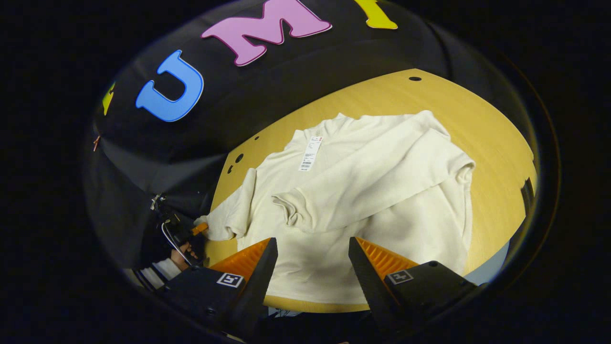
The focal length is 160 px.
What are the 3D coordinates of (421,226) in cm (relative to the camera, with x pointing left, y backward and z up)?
(-17.0, -16.7, -8.4)

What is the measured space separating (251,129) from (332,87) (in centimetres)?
43.5

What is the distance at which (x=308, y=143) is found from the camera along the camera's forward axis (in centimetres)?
42.1

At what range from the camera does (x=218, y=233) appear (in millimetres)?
444

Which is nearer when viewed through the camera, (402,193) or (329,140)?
(402,193)

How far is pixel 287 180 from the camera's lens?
1.284ft

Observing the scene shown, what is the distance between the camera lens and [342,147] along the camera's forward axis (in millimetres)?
354

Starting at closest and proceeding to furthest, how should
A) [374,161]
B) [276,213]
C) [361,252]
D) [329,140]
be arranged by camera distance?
[361,252]
[374,161]
[276,213]
[329,140]

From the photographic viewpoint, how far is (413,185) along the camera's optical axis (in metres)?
0.197

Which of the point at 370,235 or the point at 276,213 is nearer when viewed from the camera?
the point at 370,235

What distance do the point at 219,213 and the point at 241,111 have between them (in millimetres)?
483

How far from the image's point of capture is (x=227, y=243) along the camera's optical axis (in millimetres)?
402

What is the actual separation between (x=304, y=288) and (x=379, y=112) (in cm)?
50.9

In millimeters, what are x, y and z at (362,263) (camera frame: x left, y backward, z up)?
(-45, -99, -80)

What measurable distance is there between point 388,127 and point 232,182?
1.928ft

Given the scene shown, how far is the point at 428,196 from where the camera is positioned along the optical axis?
184mm

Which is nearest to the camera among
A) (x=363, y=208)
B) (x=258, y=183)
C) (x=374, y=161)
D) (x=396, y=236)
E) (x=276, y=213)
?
(x=396, y=236)

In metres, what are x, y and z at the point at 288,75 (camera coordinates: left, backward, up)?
(0.068, -0.456, 0.428)

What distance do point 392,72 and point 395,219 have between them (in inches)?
28.93

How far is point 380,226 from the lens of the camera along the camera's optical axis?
0.649ft

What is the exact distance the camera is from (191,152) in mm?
623

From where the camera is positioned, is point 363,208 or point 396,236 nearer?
point 396,236

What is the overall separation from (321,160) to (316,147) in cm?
5.1
